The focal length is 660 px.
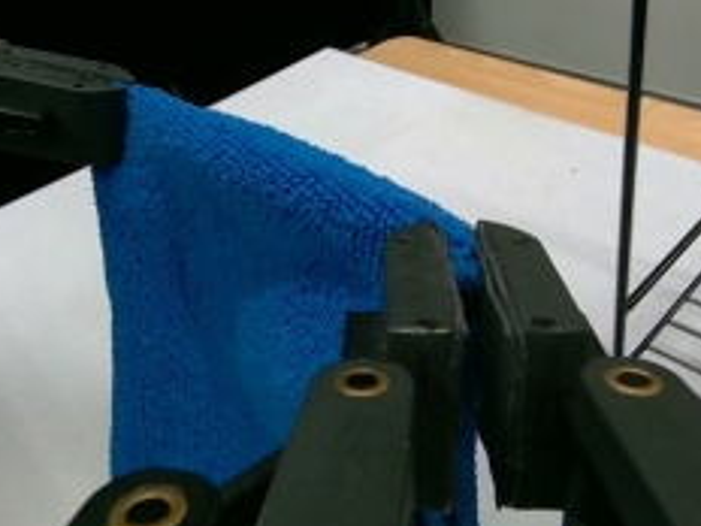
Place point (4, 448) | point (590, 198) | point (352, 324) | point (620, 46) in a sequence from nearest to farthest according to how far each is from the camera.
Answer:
point (352, 324), point (4, 448), point (590, 198), point (620, 46)

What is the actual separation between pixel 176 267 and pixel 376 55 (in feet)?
1.814

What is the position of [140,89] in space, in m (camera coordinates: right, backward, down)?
(-0.059, -0.188, -0.050)

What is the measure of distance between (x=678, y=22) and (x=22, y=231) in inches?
55.26

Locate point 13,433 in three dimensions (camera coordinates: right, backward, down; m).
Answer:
(-0.170, -0.348, 0.086)

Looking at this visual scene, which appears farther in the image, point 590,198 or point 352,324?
point 590,198

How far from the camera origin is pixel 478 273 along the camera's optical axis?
101 mm

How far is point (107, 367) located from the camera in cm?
37.3

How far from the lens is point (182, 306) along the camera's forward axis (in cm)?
18.8

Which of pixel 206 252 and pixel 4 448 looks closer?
pixel 206 252

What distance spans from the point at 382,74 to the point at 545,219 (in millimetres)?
270

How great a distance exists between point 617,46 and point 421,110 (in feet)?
3.990

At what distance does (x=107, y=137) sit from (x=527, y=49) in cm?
173.0

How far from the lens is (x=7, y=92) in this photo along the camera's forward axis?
182 millimetres

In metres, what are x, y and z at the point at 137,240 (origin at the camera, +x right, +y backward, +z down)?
(-0.059, -0.188, -0.007)

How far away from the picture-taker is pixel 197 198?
173mm

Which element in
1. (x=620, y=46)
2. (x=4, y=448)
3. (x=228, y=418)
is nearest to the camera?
(x=228, y=418)

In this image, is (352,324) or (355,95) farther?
(355,95)

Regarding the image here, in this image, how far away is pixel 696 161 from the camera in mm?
409

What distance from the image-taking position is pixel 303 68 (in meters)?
0.648

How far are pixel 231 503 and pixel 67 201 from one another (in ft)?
1.678

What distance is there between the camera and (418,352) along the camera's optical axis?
78 millimetres

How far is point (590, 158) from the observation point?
434 mm
